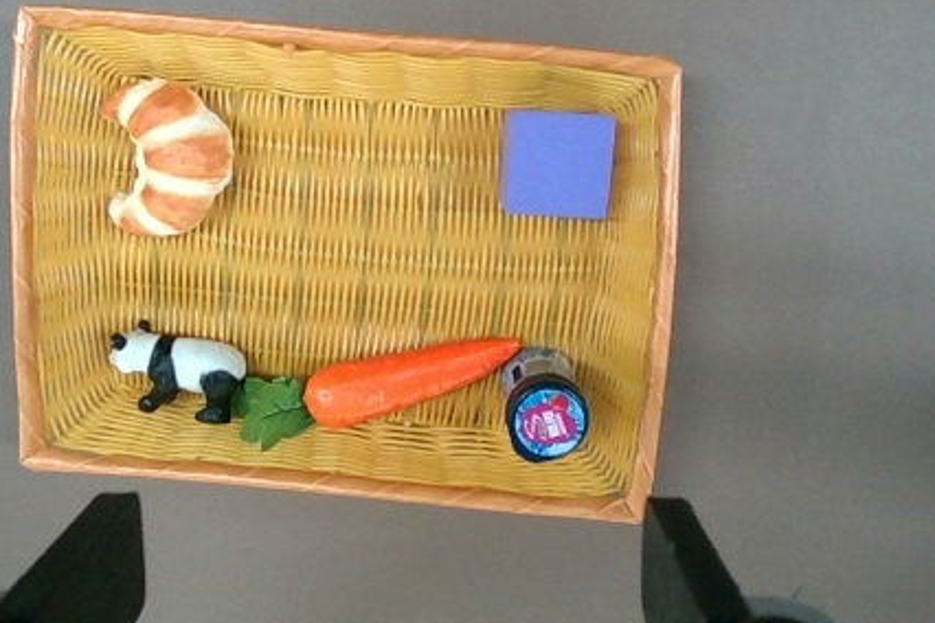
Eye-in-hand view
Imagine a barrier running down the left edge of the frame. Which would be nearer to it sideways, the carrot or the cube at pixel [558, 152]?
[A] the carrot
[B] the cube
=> [A] the carrot
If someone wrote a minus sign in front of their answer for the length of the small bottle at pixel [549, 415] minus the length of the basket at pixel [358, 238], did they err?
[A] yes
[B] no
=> [B] no
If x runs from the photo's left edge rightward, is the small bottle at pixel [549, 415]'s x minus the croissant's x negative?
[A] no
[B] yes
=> [A] no
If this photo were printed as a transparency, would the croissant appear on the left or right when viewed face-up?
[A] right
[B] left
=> [B] left
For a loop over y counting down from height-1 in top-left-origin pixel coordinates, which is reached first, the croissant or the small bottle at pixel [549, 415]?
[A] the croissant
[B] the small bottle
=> [B] the small bottle
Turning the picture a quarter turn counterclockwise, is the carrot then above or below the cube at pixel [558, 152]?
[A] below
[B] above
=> [A] below
